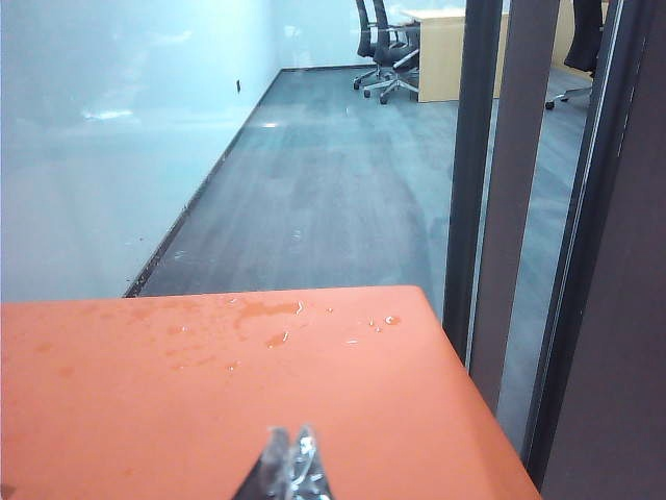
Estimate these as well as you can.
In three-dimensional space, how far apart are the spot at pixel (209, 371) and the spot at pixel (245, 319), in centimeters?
7 cm

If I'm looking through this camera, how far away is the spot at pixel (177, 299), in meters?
0.50 m

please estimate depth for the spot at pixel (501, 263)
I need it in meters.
0.45 m

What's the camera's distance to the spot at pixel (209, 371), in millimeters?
401 mm

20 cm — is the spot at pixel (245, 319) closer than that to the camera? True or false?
False

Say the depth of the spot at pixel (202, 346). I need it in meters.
0.43 m

